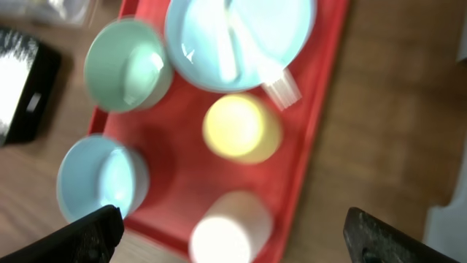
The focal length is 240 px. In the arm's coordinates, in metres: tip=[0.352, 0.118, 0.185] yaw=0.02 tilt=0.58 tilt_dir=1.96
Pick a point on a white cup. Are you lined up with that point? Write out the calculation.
White cup: at (232, 231)
Going straight down, the gripper lands at: (269, 177)
Offset right in the picture ≈ -0.025 m
Offset up in the picture ≈ -0.040 m
Picture right, in the arm's axes = (cos(yaw), sin(yaw)) = (cos(0.02), sin(0.02)) = (1.000, 0.020)
Picture up, in the arm's axes = (-sin(yaw), cos(yaw)) = (-0.020, 1.000)
Move = offset right · picture right + offset up · picture up = -0.025 · (1.000, 0.020) + (-0.040) · (-0.020, 1.000) = (-0.024, -0.041) m
Goal = tip + move = (0.352, 0.118) + (-0.024, -0.041) = (0.328, 0.077) m
Distance to move = √((-0.024)² + (-0.041)²) = 0.048 m
Lined up (within 0.02 m)? 0.048 ≥ 0.02, so no
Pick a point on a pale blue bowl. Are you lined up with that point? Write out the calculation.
Pale blue bowl: at (281, 35)
Going straight down, the gripper lands at: (269, 177)
Offset right in the picture ≈ 0.017 m
Offset up in the picture ≈ 0.171 m
Picture right, in the arm's axes = (cos(yaw), sin(yaw)) = (cos(0.02), sin(0.02)) = (1.000, 0.020)
Picture up, in the arm's axes = (-sin(yaw), cos(yaw)) = (-0.020, 1.000)
Move = offset right · picture right + offset up · picture up = 0.017 · (1.000, 0.020) + 0.171 · (-0.020, 1.000) = (0.014, 0.171) m
Goal = tip + move = (0.352, 0.118) + (0.014, 0.171) = (0.366, 0.289) m
Distance to move = √(0.014² + 0.171²) = 0.172 m
Lined up (within 0.02 m)? 0.172 ≥ 0.02, so no
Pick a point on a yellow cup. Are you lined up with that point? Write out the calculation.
Yellow cup: at (242, 131)
Going straight down, the gripper lands at: (269, 177)
Offset right in the picture ≈ -0.015 m
Offset up in the picture ≈ 0.046 m
Picture right, in the arm's axes = (cos(yaw), sin(yaw)) = (cos(0.02), sin(0.02)) = (1.000, 0.020)
Picture up, in the arm's axes = (-sin(yaw), cos(yaw)) = (-0.020, 1.000)
Move = offset right · picture right + offset up · picture up = -0.015 · (1.000, 0.020) + 0.046 · (-0.020, 1.000) = (-0.016, 0.046) m
Goal = tip + move = (0.352, 0.118) + (-0.016, 0.046) = (0.336, 0.164) m
Distance to move = √((-0.016)² + 0.046²) = 0.049 m
Lined up (within 0.02 m)? 0.049 ≥ 0.02, so no
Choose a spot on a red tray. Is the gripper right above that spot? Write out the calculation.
Red tray: at (193, 176)
Going straight down, the gripper lands at: (269, 177)
Offset right in the picture ≈ -0.097 m
Offset up in the picture ≈ -0.002 m
Picture right, in the arm's axes = (cos(yaw), sin(yaw)) = (cos(0.02), sin(0.02)) = (1.000, 0.020)
Picture up, in the arm's axes = (-sin(yaw), cos(yaw)) = (-0.020, 1.000)
Move = offset right · picture right + offset up · picture up = -0.097 · (1.000, 0.020) + (-0.002) · (-0.020, 1.000) = (-0.097, -0.004) m
Goal = tip + move = (0.352, 0.118) + (-0.097, -0.004) = (0.255, 0.114) m
Distance to move = √((-0.097)² + (-0.004)²) = 0.097 m
Lined up (within 0.02 m)? 0.097 ≥ 0.02, so no
